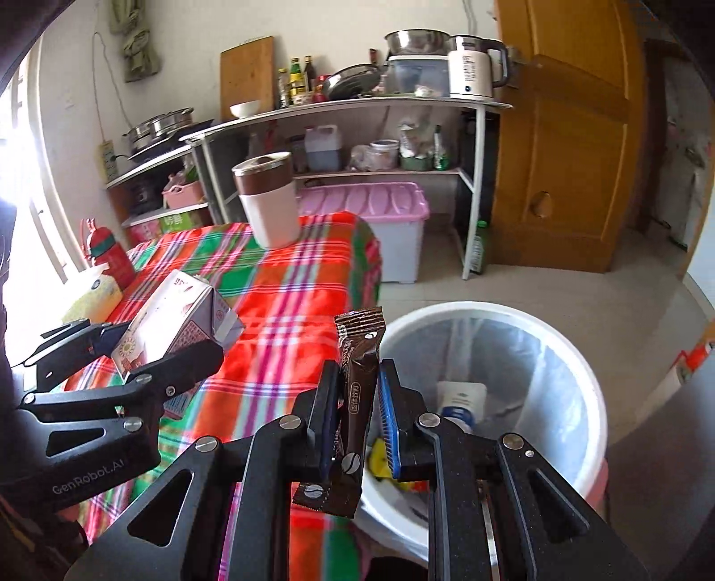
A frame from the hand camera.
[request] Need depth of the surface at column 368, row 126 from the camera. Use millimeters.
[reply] ~1106 mm
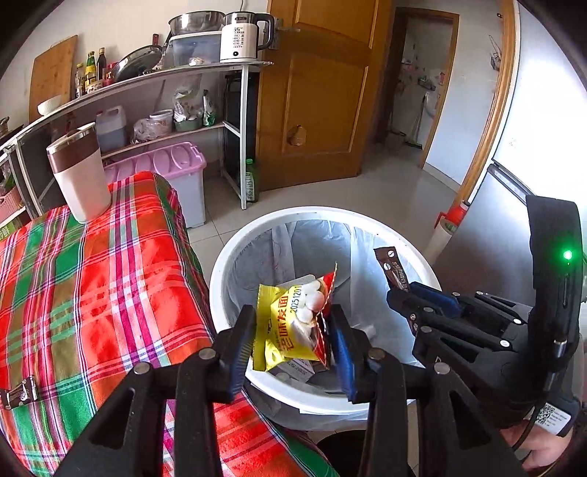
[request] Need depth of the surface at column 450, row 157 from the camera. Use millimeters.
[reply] ~1722 mm
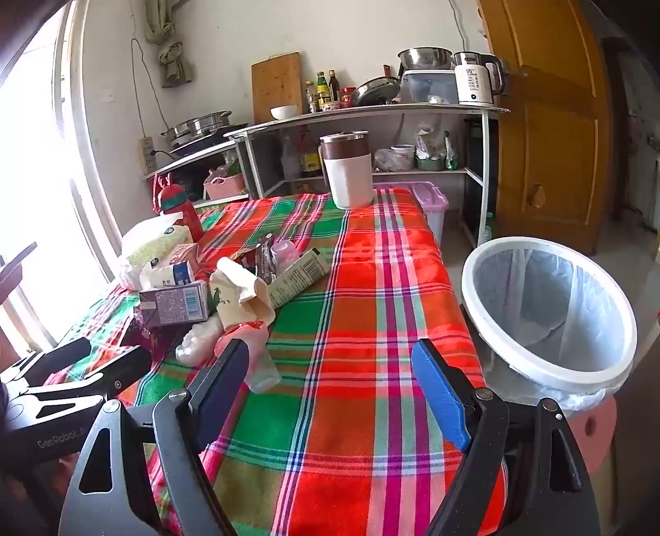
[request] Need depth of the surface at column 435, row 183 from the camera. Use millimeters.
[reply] ~1240 mm
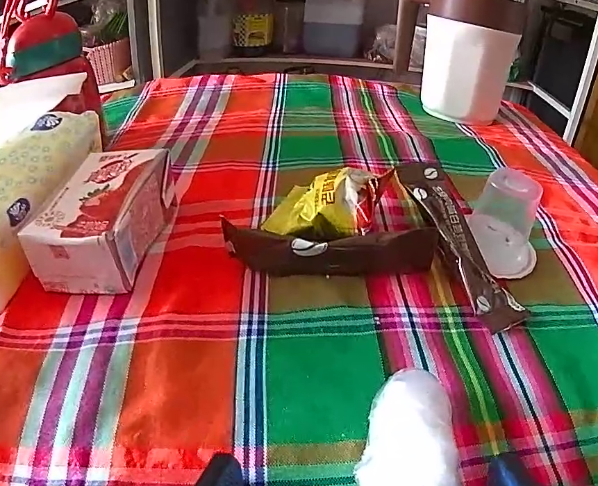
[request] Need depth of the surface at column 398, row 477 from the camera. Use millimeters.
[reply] ~88 mm
